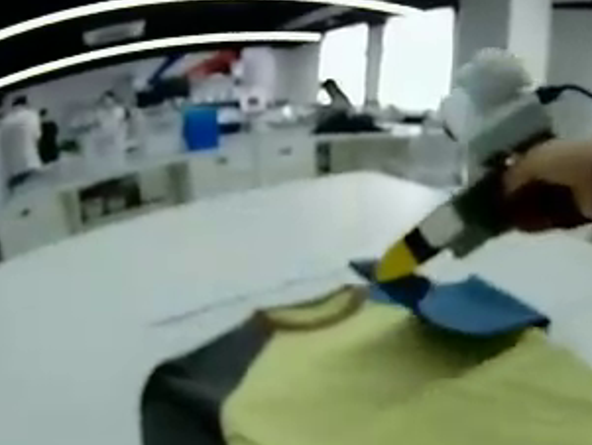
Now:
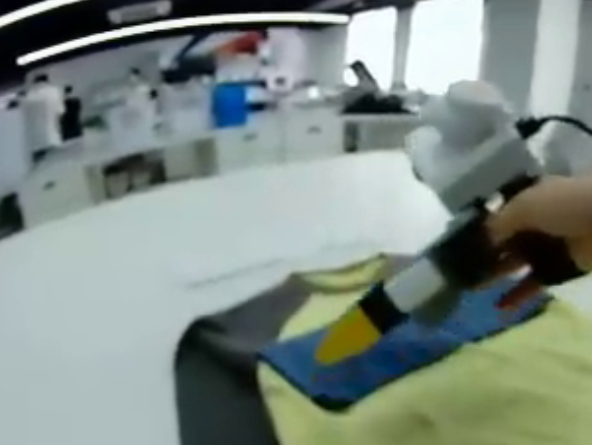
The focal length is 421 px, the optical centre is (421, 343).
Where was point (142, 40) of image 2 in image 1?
[118, 62]
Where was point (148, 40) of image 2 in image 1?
[123, 62]
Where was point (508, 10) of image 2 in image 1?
[479, 23]
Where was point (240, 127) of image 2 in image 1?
[213, 150]
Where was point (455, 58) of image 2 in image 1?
[426, 73]
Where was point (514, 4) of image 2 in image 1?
[484, 17]
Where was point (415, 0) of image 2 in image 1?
[387, 16]
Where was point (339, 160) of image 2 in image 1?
[311, 183]
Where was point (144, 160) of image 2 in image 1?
[119, 185]
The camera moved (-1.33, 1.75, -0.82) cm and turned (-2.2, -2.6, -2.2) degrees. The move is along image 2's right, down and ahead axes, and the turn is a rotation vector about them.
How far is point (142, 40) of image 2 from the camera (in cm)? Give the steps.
In image 1: (118, 62)
Lens distortion: too large to triangulate
Depth ≈ 371.4 cm
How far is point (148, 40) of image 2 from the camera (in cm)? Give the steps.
In image 1: (123, 62)
Lens distortion: too large to triangulate
Depth ≈ 377.2 cm
